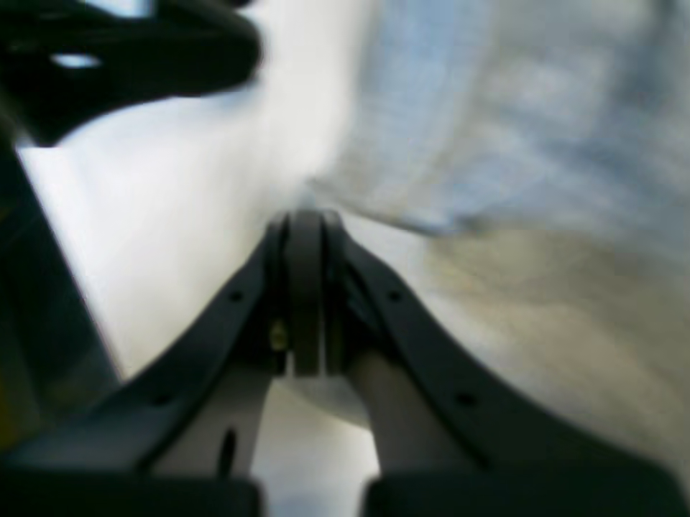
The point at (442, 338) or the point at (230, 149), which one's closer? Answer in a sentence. Between the point at (230, 149) and the point at (442, 338), the one that comes first in depth is the point at (442, 338).
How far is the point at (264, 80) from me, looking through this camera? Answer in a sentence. The depth of the point at (264, 80) is 20.8 centimeters.
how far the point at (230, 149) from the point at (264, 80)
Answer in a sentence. As the crow flies, the point at (230, 149) to the point at (264, 80) is 4.1 centimeters.
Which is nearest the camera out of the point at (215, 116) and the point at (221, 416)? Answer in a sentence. Measured from the camera, the closer of the point at (215, 116) and the point at (221, 416) is the point at (221, 416).
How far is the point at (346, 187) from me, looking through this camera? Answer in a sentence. The estimated depth of the point at (346, 187) from the camera is 18.7 centimeters.
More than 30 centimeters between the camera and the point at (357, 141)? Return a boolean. False
